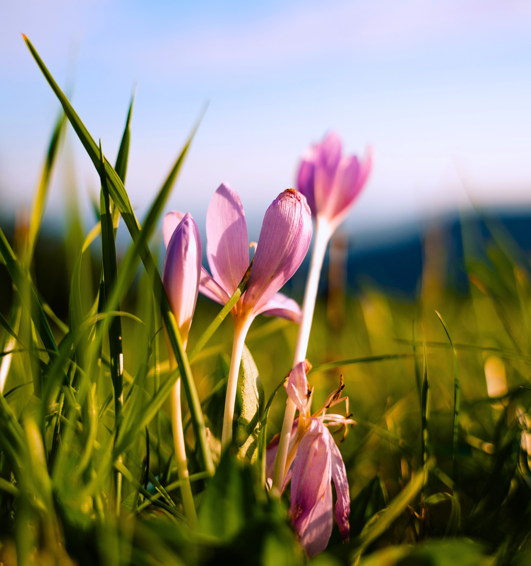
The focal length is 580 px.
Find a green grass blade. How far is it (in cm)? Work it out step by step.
Location: (146, 260)
Endpoints: (27, 39), (210, 470)
Apparent size = sqrt((210 - 27)^2 + (470 - 39)^2) = 468 px
Actual size ≈ 15.5 cm
Depth = focal length * actual size / apparent size = 580 * 15.5 / 468 = 19.2 cm
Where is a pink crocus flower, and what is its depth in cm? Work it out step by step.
Location: (329, 211)
Endpoints: (275, 488), (338, 137)
Apparent size = sqrt((338 - 275)^2 + (488 - 137)^2) = 357 px
Actual size ≈ 17.2 cm
Depth = focal length * actual size / apparent size = 580 * 17.2 / 357 = 27.9 cm
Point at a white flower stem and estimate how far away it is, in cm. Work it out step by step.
Location: (302, 342)
Endpoints: (277, 492), (325, 220)
Apparent size = sqrt((325 - 277)^2 + (492 - 220)^2) = 276 px
Actual size ≈ 11.1 cm
Depth = focal length * actual size / apparent size = 580 * 11.1 / 276 = 23.3 cm
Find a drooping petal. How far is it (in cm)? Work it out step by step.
Location: (312, 489)
Endpoints: (311, 555), (313, 417)
Apparent size = sqrt((313 - 311)^2 + (555 - 417)^2) = 138 px
Actual size ≈ 4.7 cm
Depth = focal length * actual size / apparent size = 580 * 4.7 / 138 = 19.8 cm
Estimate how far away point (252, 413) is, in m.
0.216
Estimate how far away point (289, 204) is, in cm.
19.8
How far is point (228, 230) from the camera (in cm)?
20.8
